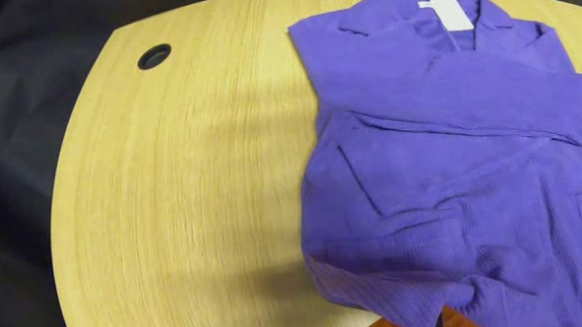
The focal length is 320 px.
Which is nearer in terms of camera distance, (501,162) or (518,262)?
(518,262)

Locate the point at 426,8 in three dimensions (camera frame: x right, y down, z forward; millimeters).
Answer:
(191, -295, 426)

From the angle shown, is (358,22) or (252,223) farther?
(358,22)

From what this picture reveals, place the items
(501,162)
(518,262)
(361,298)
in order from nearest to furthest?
(361,298)
(518,262)
(501,162)

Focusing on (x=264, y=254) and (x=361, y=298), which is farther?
(x=264, y=254)

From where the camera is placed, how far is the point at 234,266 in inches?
11.40

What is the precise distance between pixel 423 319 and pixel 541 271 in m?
0.22

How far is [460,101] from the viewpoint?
329 millimetres

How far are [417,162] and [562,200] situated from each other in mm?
183

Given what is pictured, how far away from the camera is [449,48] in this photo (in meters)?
0.38

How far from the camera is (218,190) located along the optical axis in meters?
0.33

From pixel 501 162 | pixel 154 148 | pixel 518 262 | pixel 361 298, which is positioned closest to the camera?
pixel 361 298

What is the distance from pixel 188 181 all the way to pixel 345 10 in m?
0.34

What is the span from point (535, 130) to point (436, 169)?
0.497 feet

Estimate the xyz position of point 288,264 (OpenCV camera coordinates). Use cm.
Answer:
(-0.8, 10.4, 28.1)

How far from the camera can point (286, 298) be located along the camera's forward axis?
26.7cm

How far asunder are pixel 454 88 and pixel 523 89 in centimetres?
10.4

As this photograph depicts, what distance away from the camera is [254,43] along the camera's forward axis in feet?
1.42

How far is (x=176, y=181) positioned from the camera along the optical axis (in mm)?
342

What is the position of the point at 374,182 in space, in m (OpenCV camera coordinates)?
(0.082, 0.021, 0.301)

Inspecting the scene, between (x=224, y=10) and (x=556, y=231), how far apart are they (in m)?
0.61

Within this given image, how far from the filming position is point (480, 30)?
388 millimetres

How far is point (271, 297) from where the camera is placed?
0.27m
